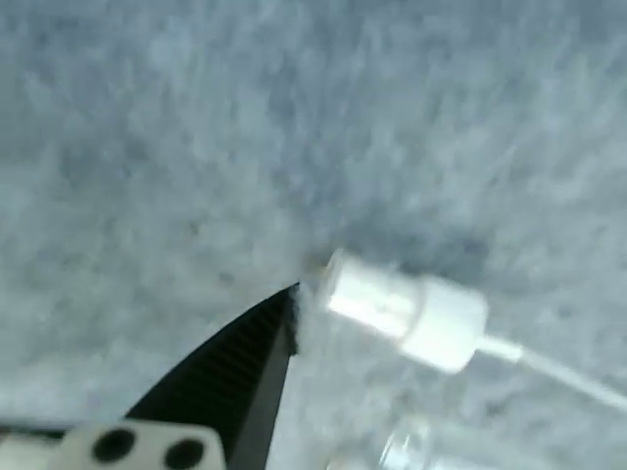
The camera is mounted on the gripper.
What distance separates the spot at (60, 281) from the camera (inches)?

6 inches

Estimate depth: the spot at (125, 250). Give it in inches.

5 inches

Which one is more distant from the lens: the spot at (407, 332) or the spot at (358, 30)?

The spot at (407, 332)

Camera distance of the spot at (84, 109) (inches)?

4 inches

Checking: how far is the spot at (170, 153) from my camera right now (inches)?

5 inches

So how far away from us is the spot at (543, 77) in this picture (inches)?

4 inches

